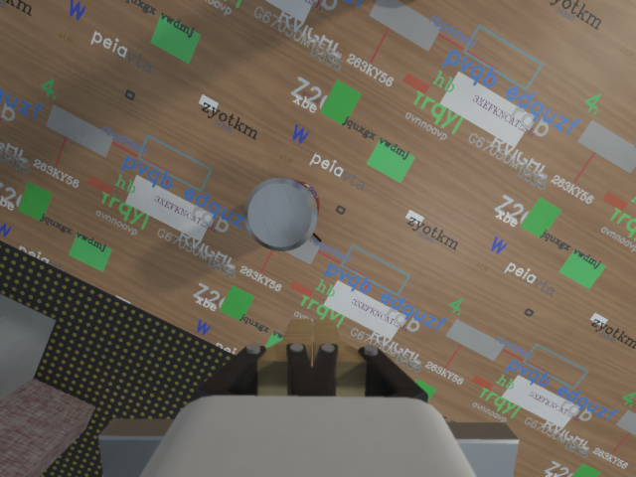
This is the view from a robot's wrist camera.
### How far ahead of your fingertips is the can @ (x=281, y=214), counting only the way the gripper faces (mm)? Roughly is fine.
80

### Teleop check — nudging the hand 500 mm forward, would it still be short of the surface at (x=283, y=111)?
no

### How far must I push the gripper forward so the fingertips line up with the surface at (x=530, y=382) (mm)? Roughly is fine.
209

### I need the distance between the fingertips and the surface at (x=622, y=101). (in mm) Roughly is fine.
422

